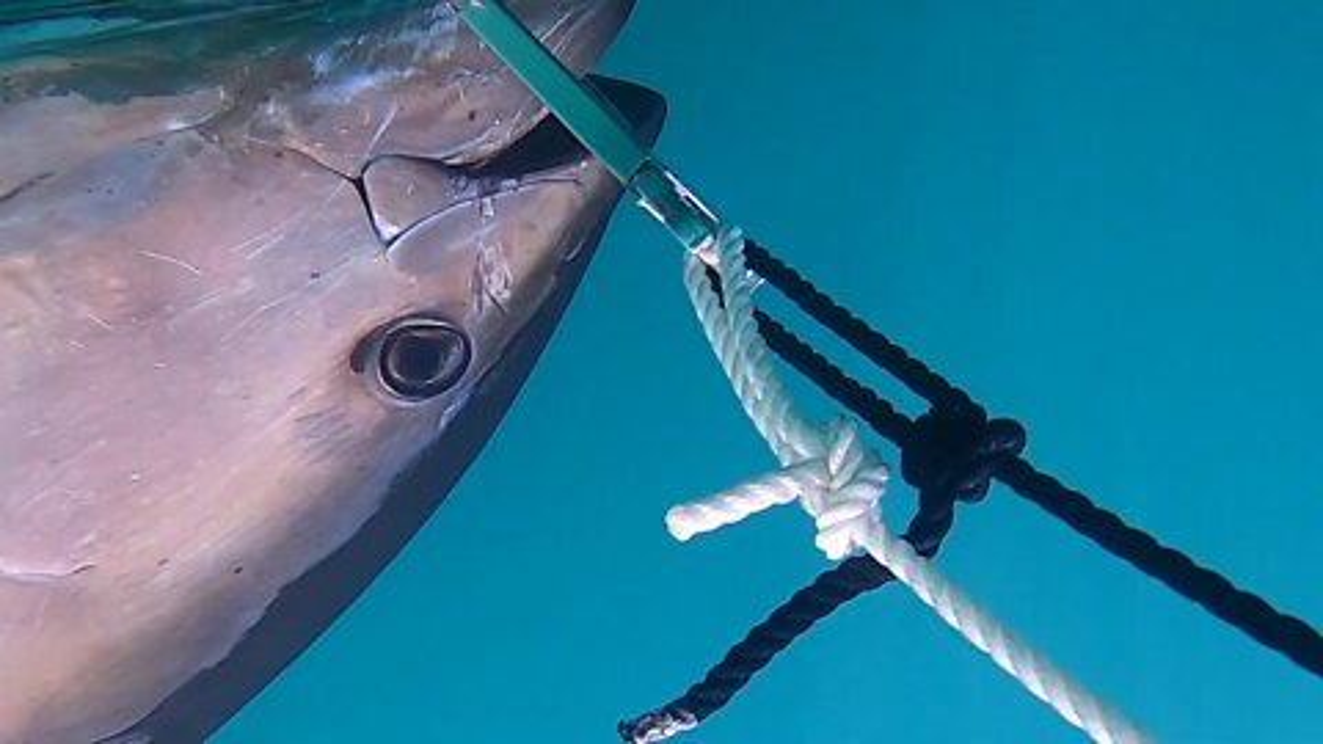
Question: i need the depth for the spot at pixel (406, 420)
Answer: It's 1.28 meters away.

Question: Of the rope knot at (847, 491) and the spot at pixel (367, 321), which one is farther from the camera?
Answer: Farther: the spot at pixel (367, 321)

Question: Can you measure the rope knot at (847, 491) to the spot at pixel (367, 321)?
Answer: About 0.28 meters.

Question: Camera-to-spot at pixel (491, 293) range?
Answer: Approximately 1.27 meters.

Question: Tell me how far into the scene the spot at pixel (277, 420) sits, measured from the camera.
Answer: The depth is 1.26 meters.

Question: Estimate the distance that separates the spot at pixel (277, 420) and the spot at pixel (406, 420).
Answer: The distance is about 0.06 meters.

